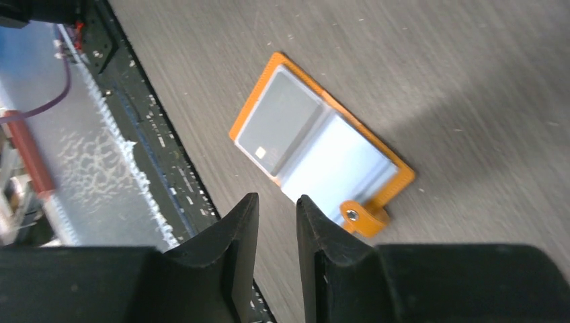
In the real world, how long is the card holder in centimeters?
16.6

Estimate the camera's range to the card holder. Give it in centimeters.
25.6

